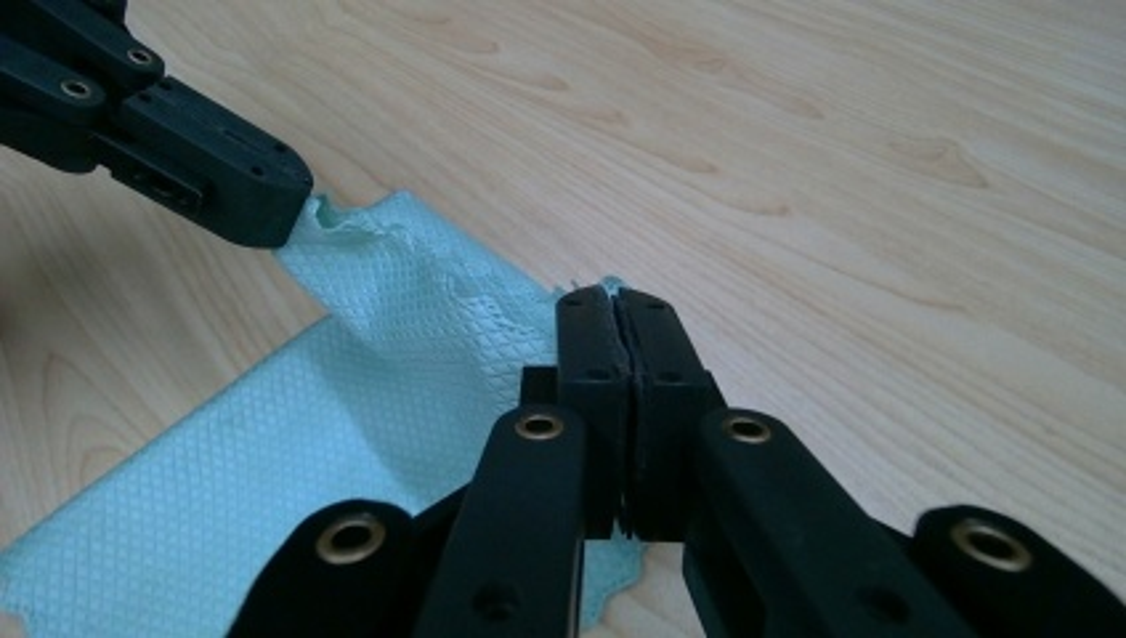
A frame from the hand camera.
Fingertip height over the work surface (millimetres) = 60
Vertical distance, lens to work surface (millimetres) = 156
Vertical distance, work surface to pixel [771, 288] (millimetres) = 0
